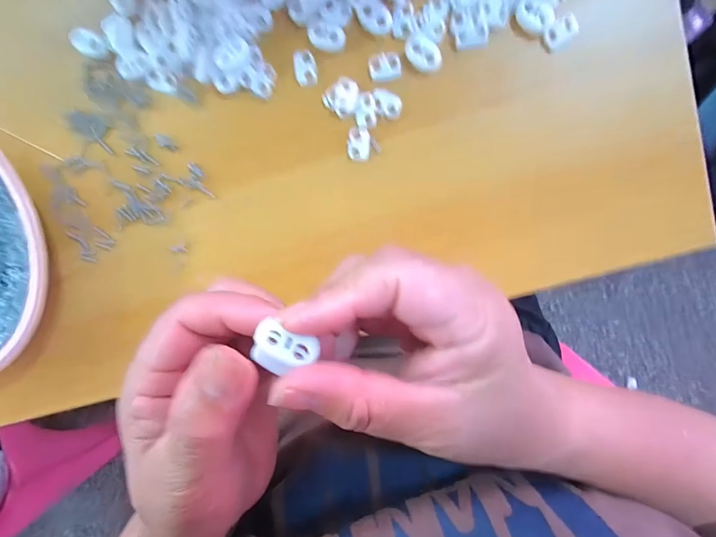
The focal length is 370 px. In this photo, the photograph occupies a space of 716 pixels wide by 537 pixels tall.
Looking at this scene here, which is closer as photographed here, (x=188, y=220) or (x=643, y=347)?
(x=188, y=220)

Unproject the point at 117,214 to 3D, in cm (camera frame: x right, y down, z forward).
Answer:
(-16.3, -3.7, 25.0)

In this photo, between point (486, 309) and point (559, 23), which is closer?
point (486, 309)

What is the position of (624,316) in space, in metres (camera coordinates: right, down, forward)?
(0.555, 0.099, 0.768)

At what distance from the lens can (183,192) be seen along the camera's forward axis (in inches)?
9.69

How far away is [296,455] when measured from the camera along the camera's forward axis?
8.40 inches

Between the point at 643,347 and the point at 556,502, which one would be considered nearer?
the point at 556,502

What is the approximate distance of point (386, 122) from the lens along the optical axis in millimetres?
229

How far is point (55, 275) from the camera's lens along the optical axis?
0.848 ft

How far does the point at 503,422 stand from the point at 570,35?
0.221 m

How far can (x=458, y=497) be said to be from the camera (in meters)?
0.170

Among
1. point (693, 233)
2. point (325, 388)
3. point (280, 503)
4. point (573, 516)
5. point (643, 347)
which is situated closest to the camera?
point (325, 388)

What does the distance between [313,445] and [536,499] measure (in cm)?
11.9

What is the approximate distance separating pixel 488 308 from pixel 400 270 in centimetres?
3.2

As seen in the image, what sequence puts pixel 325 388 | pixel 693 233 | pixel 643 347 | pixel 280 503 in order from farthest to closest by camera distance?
pixel 643 347 > pixel 693 233 > pixel 280 503 > pixel 325 388

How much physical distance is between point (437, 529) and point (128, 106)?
0.976ft

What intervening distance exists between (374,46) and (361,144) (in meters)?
0.057

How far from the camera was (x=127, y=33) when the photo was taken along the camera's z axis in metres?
0.228

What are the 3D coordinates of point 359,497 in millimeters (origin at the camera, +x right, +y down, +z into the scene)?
(1, 126, 202)

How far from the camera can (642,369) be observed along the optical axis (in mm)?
779

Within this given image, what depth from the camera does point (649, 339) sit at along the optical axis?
77.3 centimetres

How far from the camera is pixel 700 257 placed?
752 millimetres

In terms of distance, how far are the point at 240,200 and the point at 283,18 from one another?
4.49 inches
